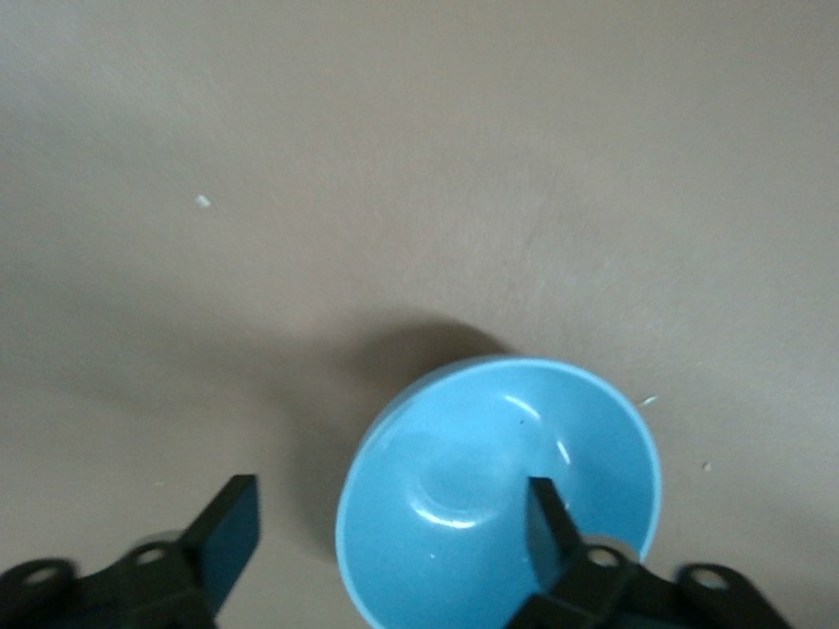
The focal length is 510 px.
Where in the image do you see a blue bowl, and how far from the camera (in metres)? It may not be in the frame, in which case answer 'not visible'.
(485, 498), 0.237 m
